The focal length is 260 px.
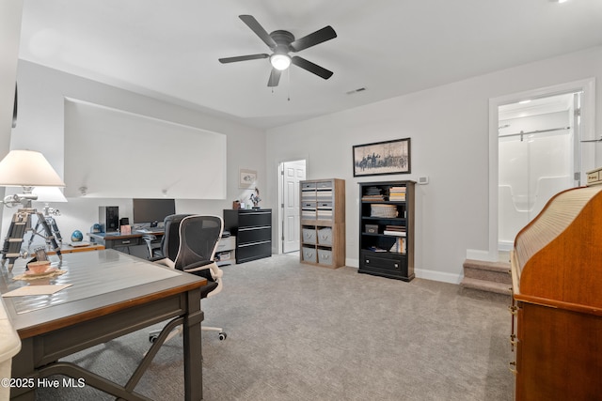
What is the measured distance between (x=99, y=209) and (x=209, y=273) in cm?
252

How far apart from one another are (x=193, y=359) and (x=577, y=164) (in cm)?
447

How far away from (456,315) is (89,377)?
119 inches

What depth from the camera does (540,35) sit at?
263 cm

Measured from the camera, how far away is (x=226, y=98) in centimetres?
421

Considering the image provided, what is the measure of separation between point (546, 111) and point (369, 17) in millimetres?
4501

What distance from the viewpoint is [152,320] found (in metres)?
1.27

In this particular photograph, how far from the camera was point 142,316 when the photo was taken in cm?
123

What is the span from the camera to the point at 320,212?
4.83m

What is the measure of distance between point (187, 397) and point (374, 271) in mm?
3230

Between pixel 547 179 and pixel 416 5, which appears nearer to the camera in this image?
pixel 416 5

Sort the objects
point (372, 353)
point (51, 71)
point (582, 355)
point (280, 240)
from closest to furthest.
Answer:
point (582, 355) < point (372, 353) < point (51, 71) < point (280, 240)

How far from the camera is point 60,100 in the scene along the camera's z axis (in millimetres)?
3330

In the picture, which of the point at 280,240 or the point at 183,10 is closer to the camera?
the point at 183,10

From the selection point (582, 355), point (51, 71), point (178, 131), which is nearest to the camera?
point (582, 355)

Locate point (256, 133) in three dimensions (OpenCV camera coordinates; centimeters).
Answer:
(-103, -153, 597)

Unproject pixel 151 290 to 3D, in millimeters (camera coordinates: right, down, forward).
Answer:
(-724, 438, 1263)

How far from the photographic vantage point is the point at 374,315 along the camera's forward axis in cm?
271

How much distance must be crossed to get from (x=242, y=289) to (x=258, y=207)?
2.56 metres

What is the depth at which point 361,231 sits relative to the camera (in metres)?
4.29

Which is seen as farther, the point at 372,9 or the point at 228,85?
the point at 228,85

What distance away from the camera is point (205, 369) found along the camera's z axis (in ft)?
6.01

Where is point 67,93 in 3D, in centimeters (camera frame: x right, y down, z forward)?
(-304, -139, 338)
